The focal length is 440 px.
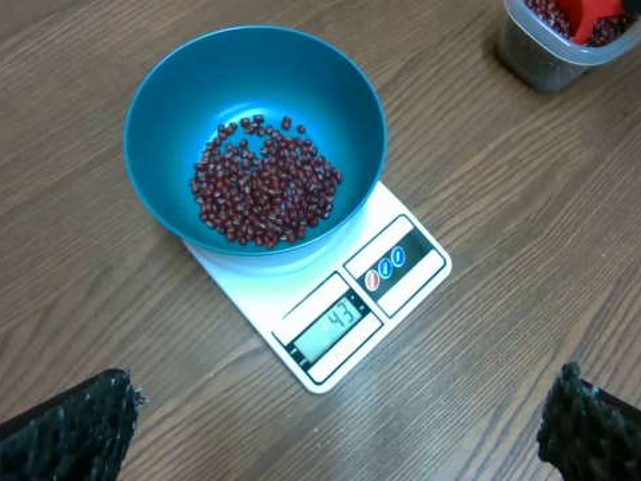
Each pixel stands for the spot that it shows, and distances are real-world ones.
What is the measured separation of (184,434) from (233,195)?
0.578ft

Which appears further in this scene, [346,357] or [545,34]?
[545,34]

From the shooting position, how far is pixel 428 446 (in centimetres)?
31.7

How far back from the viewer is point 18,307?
343mm

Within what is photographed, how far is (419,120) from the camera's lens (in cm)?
40.5

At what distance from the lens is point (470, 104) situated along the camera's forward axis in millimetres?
413

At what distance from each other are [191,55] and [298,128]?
93mm

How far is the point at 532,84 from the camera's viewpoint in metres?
0.416

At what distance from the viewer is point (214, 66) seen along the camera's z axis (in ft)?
1.048

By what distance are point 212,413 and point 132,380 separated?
0.064 metres

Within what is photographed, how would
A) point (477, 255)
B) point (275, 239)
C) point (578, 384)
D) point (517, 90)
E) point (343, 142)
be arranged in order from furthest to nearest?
point (517, 90)
point (477, 255)
point (343, 142)
point (275, 239)
point (578, 384)

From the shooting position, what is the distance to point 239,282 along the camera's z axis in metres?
0.329

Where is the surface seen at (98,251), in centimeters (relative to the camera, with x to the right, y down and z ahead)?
(-17.8, 0.9, 35.9)

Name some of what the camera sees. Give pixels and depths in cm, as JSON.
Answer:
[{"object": "round blue bowl", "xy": [172, 92], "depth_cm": 31.0}, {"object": "display", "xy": [335, 321], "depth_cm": 32.7}, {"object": "white scale", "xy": [415, 278], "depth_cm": 34.1}, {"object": "wooden table", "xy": [560, 201], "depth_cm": 38.3}]

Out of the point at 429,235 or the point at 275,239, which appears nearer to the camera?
the point at 275,239

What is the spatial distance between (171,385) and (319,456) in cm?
12.1

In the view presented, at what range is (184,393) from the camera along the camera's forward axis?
32.5cm

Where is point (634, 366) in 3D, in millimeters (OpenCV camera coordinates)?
(260, 105, 339)
